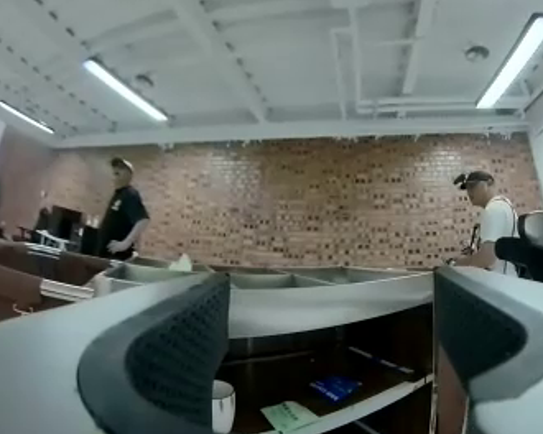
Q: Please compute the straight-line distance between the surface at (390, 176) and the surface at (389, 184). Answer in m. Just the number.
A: 0.10
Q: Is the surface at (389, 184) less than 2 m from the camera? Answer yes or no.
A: No.
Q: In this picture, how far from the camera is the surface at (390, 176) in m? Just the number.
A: 2.62
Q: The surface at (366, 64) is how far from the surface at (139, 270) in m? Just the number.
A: 2.52
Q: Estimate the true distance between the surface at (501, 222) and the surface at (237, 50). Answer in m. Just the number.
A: 2.67
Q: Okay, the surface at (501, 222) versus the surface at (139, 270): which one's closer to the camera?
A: surface at (139, 270)
